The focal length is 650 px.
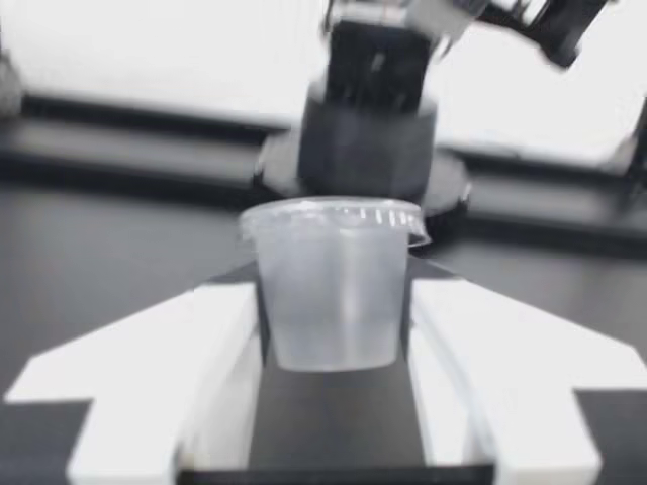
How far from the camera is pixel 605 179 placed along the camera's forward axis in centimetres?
71.6

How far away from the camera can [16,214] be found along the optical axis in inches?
19.40

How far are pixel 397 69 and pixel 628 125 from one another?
40.5 centimetres

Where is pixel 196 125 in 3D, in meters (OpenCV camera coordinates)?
(-0.161, -0.125, 0.708)

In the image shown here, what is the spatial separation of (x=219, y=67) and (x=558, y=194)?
0.46m

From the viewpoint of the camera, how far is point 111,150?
2.082ft

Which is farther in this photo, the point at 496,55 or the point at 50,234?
the point at 496,55

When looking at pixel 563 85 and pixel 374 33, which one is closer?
pixel 374 33

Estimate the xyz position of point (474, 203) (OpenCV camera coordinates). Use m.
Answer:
(0.124, -0.034, 0.612)

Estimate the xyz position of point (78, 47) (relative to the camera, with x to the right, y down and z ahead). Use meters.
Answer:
(-0.324, -0.234, 0.786)

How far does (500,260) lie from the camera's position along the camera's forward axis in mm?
511

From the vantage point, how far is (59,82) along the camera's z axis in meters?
0.79

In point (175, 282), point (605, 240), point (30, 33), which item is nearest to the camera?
point (175, 282)

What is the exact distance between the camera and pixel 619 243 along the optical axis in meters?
0.57

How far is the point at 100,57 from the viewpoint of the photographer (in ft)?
2.62

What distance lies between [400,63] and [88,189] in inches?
11.09

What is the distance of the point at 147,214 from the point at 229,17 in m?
0.40

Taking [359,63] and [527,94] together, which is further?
[527,94]

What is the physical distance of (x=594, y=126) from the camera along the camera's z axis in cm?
80.2

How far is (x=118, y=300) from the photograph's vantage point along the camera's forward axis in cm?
40.4

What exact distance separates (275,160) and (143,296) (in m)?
0.22

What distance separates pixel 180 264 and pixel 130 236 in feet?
0.18

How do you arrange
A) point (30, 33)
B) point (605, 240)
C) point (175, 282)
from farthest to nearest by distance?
1. point (30, 33)
2. point (605, 240)
3. point (175, 282)
